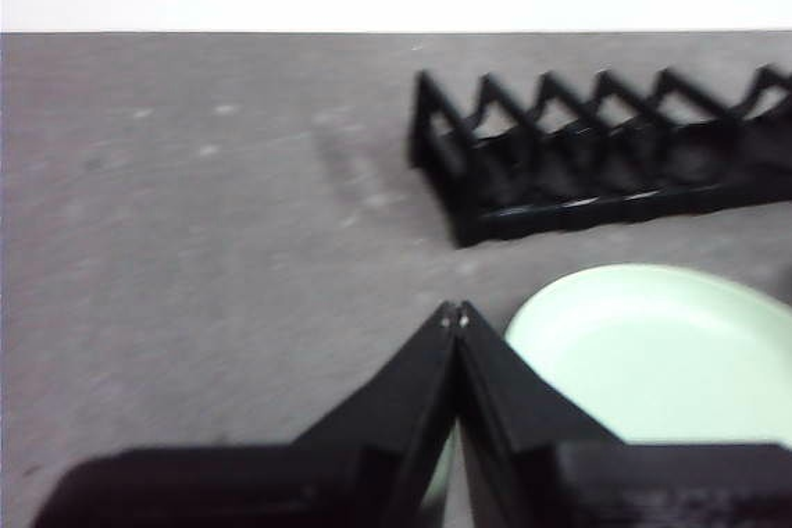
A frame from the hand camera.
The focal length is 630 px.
Operator: How far must the end effector travel sideways and vertically to aim directly at the green plate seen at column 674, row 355? A rough figure will do.
Robot: 12 centimetres right, then 14 centimetres down.
Operator: Is the gripper going to be short of the green plate even after moving 12 centimetres in the direction it points? (Y/N)
Robot: Y.
